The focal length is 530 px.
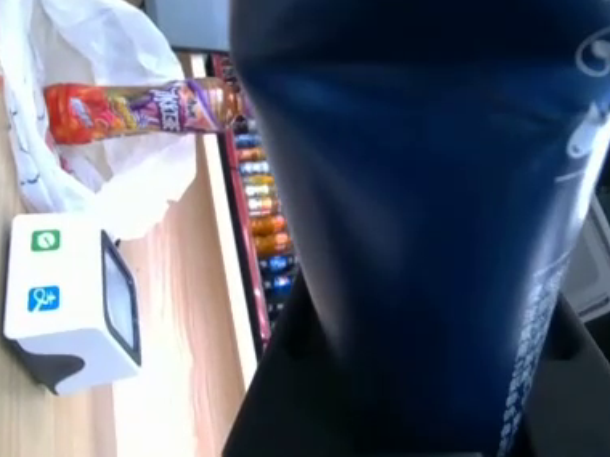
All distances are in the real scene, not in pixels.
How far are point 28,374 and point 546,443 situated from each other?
0.406m

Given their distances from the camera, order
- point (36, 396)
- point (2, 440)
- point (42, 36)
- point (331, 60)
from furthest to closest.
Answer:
point (42, 36) → point (36, 396) → point (2, 440) → point (331, 60)

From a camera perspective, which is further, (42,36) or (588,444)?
(42,36)

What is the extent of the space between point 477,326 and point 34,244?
15.22 inches

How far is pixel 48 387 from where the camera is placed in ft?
1.380

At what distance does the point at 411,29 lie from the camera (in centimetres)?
4.0

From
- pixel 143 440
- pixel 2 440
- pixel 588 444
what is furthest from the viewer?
pixel 143 440

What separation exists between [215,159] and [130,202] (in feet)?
0.626

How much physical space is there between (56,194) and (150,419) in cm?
36.9

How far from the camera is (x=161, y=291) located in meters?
0.783

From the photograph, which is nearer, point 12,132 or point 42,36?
point 12,132

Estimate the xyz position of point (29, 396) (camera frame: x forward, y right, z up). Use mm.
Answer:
(394, -189, -117)

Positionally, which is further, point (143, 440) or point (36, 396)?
point (143, 440)

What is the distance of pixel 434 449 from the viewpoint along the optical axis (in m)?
0.067

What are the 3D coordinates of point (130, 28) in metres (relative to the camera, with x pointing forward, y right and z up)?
(0.605, -0.189, 0.222)

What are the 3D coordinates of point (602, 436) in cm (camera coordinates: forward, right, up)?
(6.5, 3.9, -2.8)

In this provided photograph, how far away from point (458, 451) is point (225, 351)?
70.6 cm

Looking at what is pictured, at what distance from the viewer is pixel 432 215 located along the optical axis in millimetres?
46

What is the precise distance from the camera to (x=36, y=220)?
396mm

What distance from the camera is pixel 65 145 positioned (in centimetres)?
59.9

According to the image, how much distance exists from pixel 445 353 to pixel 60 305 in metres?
0.353

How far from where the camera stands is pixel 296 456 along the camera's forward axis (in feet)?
0.227

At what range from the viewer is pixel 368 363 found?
0.061m
